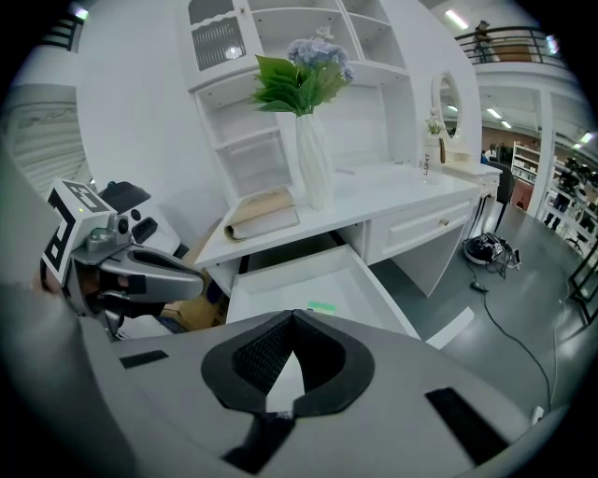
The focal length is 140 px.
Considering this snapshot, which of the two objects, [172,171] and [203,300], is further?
[172,171]

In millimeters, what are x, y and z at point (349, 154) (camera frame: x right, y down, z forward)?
(317, -516, 749)

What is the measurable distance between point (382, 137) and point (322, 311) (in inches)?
40.75

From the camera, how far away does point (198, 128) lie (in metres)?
0.541

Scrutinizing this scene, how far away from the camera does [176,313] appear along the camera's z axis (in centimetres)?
27.1

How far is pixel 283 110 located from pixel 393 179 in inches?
17.15

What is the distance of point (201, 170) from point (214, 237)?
584 millimetres

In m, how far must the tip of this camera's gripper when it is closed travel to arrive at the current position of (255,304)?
0.326

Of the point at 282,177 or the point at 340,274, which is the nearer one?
the point at 340,274

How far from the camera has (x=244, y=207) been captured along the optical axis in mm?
356

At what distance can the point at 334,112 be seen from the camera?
617 mm

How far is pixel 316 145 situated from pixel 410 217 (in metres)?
0.293

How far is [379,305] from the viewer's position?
0.256 meters

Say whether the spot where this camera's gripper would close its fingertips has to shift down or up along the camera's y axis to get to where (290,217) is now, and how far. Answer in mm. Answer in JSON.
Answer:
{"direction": "up", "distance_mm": 99}

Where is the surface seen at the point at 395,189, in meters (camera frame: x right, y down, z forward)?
(0.296, -0.153, 0.362)

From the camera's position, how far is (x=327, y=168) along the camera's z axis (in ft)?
0.926

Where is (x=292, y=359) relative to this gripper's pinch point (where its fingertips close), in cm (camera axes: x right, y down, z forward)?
(-0.2, 20.3, 14.2)

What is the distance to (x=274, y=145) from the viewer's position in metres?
0.666

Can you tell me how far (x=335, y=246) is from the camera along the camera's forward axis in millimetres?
499

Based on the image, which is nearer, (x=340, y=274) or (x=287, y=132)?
(x=340, y=274)

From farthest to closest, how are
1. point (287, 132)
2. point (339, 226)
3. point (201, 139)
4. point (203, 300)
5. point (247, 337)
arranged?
point (201, 139) → point (287, 132) → point (203, 300) → point (339, 226) → point (247, 337)

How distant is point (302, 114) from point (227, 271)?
16.91 inches

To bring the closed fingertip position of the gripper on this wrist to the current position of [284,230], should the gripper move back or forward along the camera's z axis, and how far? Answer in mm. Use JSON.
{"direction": "forward", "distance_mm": 189}

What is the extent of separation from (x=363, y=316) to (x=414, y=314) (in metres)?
0.759

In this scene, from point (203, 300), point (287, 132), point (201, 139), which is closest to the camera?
point (203, 300)

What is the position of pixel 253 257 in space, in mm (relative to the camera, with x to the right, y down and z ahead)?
(-168, 67, 529)

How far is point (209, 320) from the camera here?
374mm
